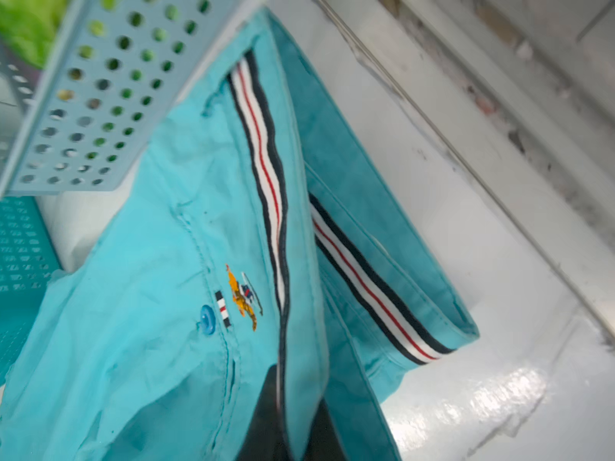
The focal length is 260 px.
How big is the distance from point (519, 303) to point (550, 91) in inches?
4.20

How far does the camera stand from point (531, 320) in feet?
0.425

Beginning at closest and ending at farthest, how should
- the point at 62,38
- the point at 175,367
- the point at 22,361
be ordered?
the point at 62,38 → the point at 175,367 → the point at 22,361

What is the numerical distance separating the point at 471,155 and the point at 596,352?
0.098m

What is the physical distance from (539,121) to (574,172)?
2.7 centimetres

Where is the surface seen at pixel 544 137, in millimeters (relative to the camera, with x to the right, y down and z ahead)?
(115, -42, 133)

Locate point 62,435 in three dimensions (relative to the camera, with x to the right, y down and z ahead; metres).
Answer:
(-0.250, 0.194, 0.247)

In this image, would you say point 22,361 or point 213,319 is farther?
point 22,361

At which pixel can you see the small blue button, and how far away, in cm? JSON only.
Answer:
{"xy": [206, 318], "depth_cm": 16.2}

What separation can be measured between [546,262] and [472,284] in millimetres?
31

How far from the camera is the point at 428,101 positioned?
14.5cm

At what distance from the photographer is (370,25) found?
155 millimetres

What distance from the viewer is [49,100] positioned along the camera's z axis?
14.3cm

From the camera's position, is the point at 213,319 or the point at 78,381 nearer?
the point at 213,319

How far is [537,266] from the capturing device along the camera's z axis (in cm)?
12.8

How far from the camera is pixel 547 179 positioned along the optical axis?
13.2 cm

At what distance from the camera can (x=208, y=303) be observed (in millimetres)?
160

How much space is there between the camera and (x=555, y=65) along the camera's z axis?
0.491 feet
